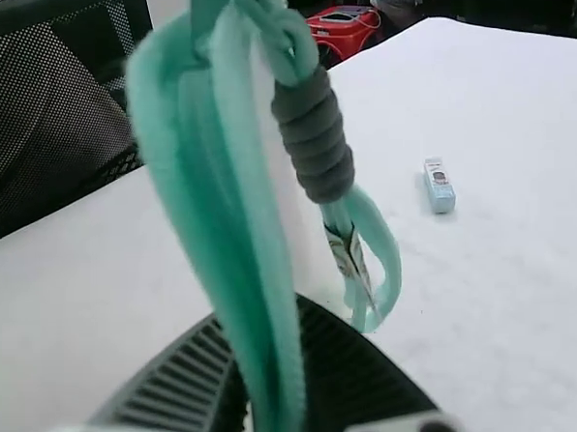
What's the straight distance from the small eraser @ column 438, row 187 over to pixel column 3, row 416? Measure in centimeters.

32.5 cm

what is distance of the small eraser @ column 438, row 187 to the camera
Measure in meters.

0.312 m

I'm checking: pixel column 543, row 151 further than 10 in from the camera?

Yes

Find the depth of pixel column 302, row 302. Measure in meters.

0.124 m

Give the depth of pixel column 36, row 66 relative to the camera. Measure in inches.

20.2 in

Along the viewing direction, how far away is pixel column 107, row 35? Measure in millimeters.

556 mm

